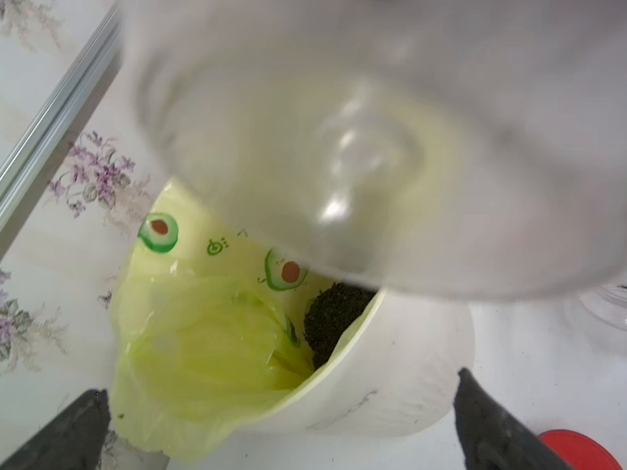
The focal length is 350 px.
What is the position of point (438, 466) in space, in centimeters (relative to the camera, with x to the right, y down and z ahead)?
(12.7, 22.4, 40.1)

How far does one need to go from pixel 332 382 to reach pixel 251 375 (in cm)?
14.6

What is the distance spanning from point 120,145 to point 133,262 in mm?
284

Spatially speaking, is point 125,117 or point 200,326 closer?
point 200,326

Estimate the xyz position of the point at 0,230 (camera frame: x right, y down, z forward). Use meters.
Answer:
(-0.360, -0.005, 0.375)

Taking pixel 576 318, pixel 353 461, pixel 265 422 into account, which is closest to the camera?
pixel 265 422

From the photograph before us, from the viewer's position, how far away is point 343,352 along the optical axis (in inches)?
7.01

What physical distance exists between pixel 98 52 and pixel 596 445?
69.9 cm

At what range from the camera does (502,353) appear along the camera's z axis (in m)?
0.41

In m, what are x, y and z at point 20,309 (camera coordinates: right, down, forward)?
(-0.370, 0.088, 0.421)

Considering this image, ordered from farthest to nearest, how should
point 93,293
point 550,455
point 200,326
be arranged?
point 93,293 > point 200,326 > point 550,455

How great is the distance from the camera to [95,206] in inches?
19.21

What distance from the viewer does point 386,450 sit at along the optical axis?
0.43 metres

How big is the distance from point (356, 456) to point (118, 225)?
0.44 meters

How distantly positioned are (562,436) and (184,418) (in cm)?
34.1

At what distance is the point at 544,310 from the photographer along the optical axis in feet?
1.35

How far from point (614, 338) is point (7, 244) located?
0.67 metres

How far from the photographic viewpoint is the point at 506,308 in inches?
16.98

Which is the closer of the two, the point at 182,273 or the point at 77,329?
the point at 182,273

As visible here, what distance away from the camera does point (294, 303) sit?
0.46m

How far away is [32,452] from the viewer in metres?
0.07

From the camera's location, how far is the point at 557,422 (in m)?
0.37
